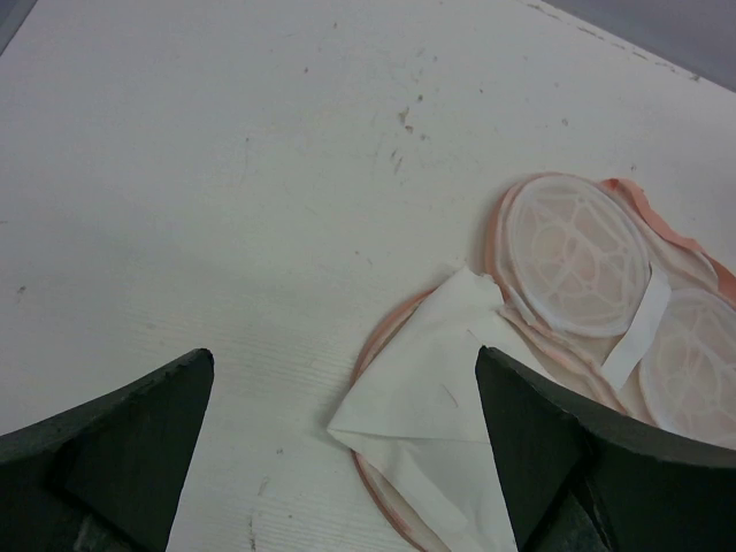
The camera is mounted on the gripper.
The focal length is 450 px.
Prompt: Estimate the distance that separates the bag at (575, 247) and point (606, 68). Measure in centimeters.
Response: 24.6

Prompt: ok so the bag at (575, 247) and point (606, 68), which one is further away from the camera in this shot
Response: point (606, 68)

Prompt: Say how far point (432, 312) is from point (197, 307). Measure in centimeters.
Response: 16.8

Prompt: Of point (432, 312) and point (51, 374), is the latter farther from the camera? Yes or no?
Response: no

Prompt: Estimate, in the real 3D scene, the distance from point (303, 59) to point (702, 418). Measure in centimeters.
Response: 47.9

